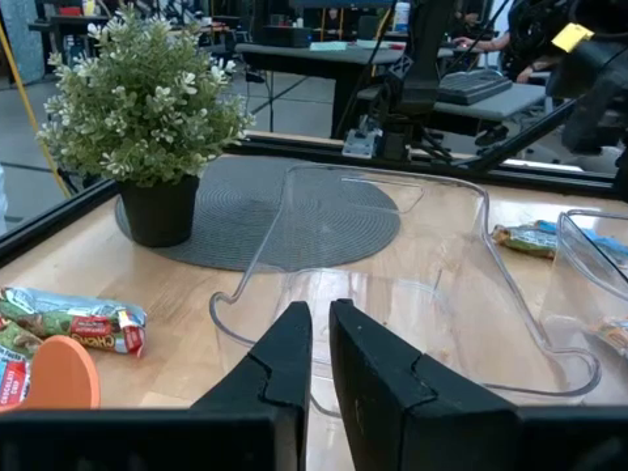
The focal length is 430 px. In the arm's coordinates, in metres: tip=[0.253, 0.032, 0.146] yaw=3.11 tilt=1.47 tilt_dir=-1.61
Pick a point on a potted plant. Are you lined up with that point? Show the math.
Potted plant: pixel (147, 122)
Going straight down, the gripper lands: below the picture
Gap right in the picture: about -0.123 m
Gap up in the picture: about 0.282 m
Picture right, in the arm's axes = (cos(yaw), sin(yaw)) = (cos(3.11), sin(3.11)) = (-1.000, 0.032)
Picture up, in the arm's axes = (-sin(yaw), cos(yaw)) = (-0.032, -1.000)
Move = gap right * picture right + gap up * picture up = -0.123 * (-1.000, 0.032) + 0.282 * (-0.032, -1.000) = (0.114, -0.286) m
Goal = tip + move = (0.253, 0.032) + (0.114, -0.286) = (0.367, -0.254) m
Distance to move = sqrt(0.114^2 + (-0.286)^2) = 0.308 m
Lined up (within 0.02 m)? 0.308 >= 0.02, so no
